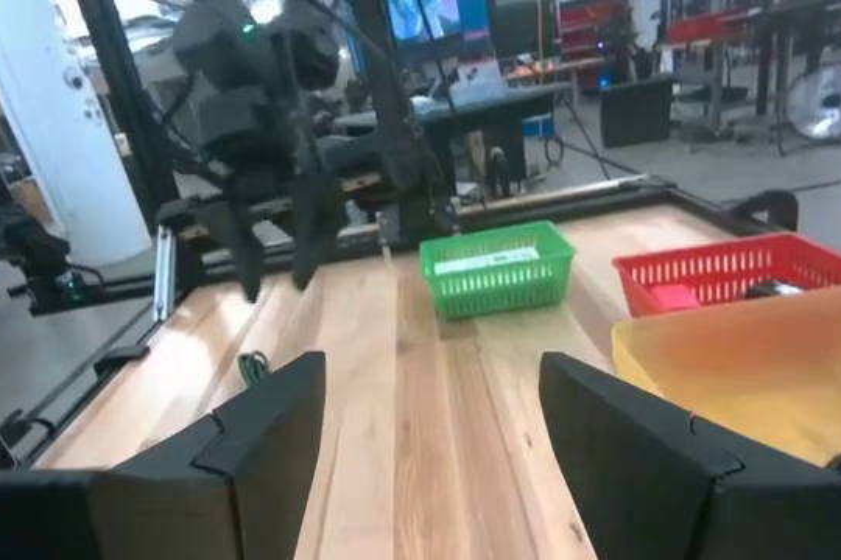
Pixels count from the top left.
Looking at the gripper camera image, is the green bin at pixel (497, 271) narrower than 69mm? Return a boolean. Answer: false
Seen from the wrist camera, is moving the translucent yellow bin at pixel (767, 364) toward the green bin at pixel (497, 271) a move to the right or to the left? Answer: left
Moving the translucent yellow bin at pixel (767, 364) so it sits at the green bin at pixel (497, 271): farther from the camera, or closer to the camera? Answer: farther
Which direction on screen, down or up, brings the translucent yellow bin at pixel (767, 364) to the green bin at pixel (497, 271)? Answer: up
